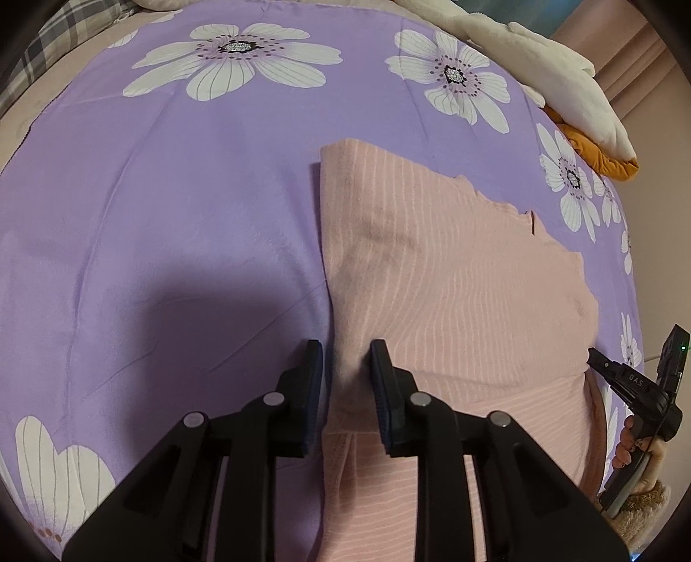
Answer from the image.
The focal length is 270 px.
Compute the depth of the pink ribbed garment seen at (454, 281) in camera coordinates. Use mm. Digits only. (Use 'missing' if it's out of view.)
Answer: 148
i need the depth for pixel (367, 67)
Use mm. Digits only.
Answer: 253
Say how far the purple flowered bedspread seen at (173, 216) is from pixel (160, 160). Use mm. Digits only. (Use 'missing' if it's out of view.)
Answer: 48
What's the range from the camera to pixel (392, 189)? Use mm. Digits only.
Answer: 140
